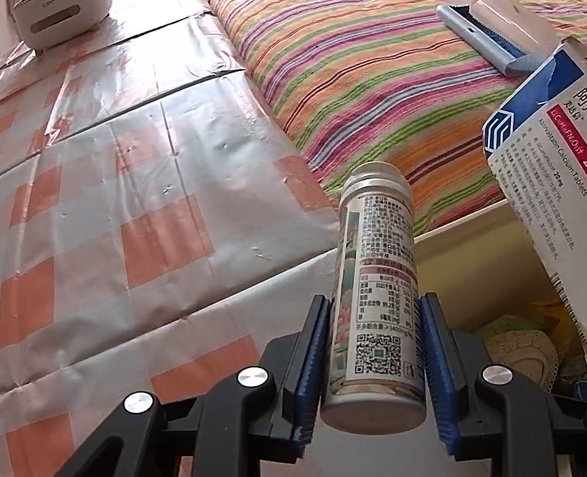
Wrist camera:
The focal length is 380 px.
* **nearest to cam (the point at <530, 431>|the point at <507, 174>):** the point at <530, 431>
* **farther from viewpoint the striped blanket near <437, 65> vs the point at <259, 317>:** the striped blanket near <437, 65>
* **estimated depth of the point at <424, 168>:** 0.255 m
